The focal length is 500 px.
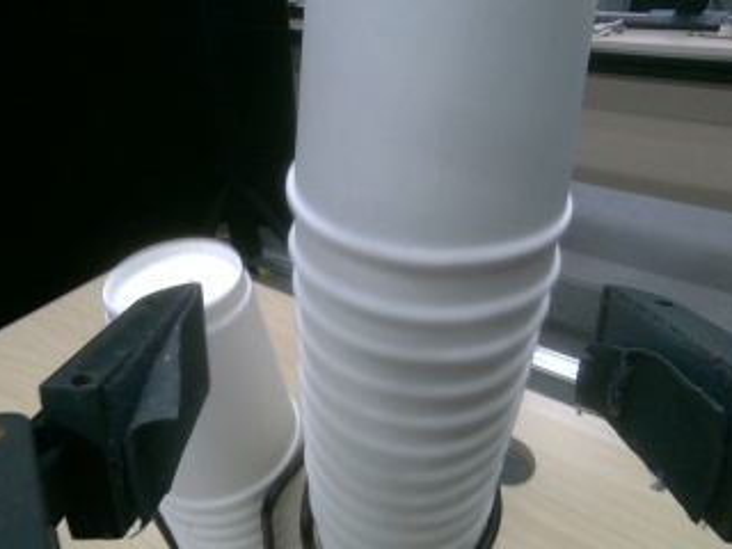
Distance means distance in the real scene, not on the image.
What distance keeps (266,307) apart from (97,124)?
817 millimetres

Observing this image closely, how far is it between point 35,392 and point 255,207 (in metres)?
1.159

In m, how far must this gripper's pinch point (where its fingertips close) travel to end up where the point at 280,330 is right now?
0.455

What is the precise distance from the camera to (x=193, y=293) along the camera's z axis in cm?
9.2

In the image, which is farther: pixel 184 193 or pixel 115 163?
pixel 184 193

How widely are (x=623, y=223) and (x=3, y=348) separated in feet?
6.219

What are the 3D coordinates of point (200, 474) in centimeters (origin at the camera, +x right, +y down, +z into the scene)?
(-7.9, 9.5, 23.4)

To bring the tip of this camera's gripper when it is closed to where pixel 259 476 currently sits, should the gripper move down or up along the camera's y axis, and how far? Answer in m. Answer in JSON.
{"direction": "down", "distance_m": 0.095}

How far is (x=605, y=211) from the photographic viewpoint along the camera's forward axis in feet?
6.298

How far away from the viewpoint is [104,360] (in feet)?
0.225

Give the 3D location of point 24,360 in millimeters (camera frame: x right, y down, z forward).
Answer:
(-365, 91, 516)

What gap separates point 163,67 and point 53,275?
0.565m

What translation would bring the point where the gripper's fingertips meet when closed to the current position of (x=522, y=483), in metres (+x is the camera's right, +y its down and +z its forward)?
(0.116, 0.156, 0.275)

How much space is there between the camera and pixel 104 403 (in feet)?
0.205

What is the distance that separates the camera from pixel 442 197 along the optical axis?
108mm

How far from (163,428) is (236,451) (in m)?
0.178

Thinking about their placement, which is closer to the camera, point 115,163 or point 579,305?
point 115,163

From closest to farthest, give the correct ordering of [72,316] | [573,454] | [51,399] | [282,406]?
[51,399] < [282,406] < [573,454] < [72,316]

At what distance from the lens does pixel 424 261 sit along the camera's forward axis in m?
0.114

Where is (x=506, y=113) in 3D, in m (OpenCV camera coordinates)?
(0.028, -0.033, 0.101)

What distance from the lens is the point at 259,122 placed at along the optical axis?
1.448 meters

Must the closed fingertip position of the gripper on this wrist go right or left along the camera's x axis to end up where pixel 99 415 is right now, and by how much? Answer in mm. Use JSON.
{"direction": "left", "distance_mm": 40}

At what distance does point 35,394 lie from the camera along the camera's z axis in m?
0.476

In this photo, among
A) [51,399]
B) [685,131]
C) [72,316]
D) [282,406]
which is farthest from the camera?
[685,131]

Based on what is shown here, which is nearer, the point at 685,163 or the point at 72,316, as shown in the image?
the point at 72,316

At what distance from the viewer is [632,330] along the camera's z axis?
3.39 inches

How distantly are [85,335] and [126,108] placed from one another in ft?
2.663
